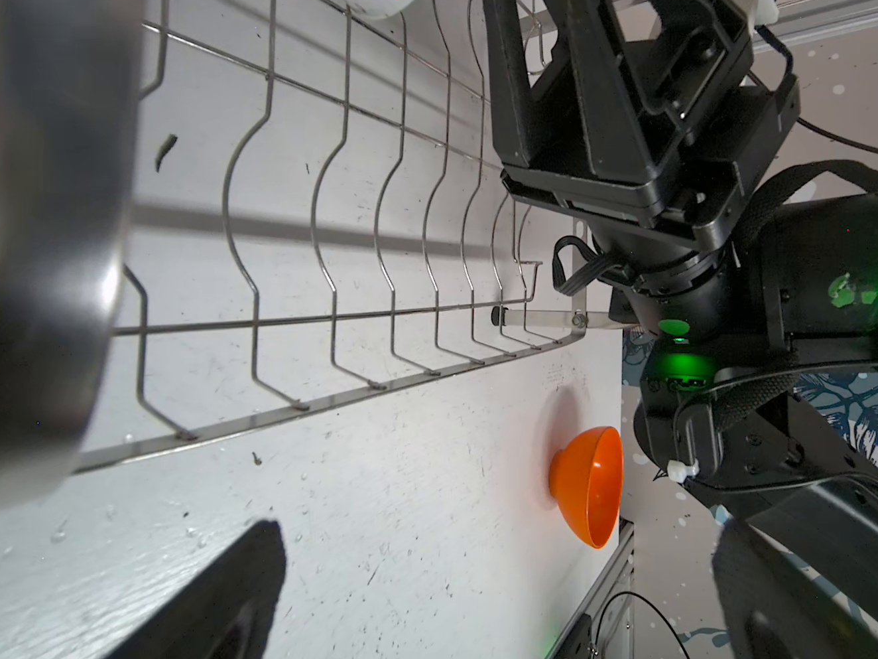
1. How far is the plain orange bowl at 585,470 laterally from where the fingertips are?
Close to 9 cm right.
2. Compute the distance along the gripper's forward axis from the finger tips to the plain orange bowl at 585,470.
Roughly 25 cm ahead of the tips.
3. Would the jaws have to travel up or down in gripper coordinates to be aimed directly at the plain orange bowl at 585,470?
The gripper should go down.
